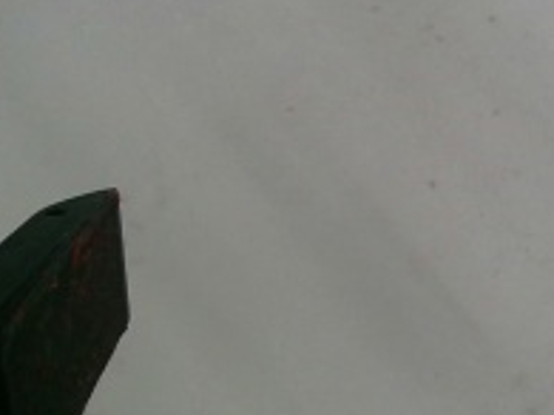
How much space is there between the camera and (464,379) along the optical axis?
21.7cm

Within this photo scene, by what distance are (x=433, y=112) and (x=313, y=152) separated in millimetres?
45

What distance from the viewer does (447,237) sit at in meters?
0.217

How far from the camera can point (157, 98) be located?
219mm

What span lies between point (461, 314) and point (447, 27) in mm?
102

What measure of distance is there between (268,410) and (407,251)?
75mm

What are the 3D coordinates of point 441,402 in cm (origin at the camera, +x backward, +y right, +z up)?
(-21.8, 5.9, -6.9)

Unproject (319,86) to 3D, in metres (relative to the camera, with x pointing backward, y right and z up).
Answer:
(-0.217, 0.016, 0.043)

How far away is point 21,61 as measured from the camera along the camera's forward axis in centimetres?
22.1

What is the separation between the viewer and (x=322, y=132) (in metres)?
0.218

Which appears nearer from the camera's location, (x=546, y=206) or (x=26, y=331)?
(x=26, y=331)

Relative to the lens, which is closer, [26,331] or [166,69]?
[26,331]

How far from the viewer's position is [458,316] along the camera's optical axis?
0.217 m

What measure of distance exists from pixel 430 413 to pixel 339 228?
0.240 feet

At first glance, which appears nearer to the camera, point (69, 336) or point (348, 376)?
point (69, 336)

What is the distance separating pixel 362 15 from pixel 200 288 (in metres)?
0.113

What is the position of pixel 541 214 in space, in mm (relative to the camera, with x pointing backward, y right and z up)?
(-216, 95, -2)

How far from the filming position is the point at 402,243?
0.217m

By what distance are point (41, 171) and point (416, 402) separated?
0.510 feet

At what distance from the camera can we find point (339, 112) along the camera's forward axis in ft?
0.713

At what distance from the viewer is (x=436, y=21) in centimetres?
21.6
